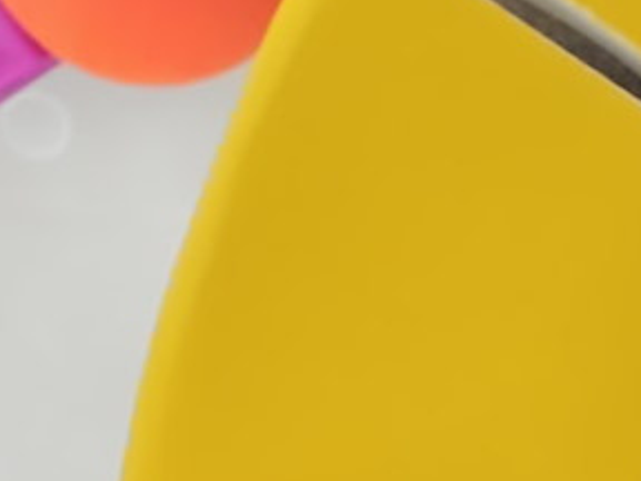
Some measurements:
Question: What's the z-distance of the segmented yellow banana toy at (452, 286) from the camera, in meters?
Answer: 0.085 meters

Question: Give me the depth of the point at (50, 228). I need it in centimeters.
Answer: 27.9 centimeters

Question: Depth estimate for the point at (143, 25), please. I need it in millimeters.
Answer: 193 millimeters

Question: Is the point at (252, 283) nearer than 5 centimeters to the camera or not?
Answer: no

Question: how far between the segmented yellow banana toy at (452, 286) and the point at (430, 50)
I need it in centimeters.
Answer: 1.8 centimeters

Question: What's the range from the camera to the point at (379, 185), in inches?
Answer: 3.3 inches

